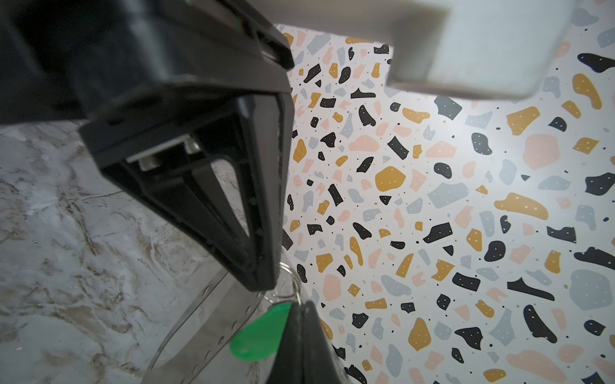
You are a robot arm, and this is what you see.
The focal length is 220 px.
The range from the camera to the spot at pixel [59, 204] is 11.0 inches.
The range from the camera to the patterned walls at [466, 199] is 17.6 inches.
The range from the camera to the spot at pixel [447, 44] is 1.8 inches.
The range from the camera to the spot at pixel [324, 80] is 23.8 inches.
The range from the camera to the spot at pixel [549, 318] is 15.0 inches.
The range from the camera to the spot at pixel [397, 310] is 19.3 inches.
